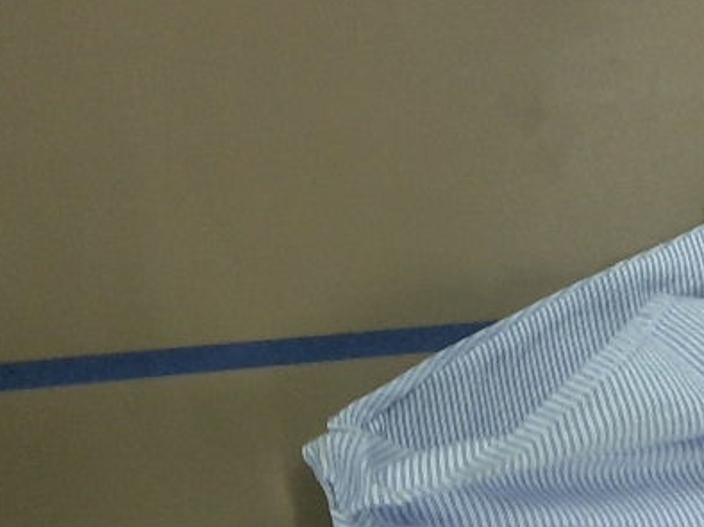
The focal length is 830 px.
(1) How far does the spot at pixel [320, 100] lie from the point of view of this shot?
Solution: The camera is 32.0 centimeters from the spot at pixel [320, 100].
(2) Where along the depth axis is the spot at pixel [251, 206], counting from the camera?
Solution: Approximately 30.7 centimeters.
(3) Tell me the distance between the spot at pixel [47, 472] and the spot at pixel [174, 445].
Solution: Around 4.1 centimeters, point to point.
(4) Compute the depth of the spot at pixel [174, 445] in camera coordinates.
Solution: Its depth is about 28.2 centimeters.
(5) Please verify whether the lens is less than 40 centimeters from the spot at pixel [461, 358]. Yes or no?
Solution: Yes
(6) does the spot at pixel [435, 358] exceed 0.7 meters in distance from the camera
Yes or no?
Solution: No
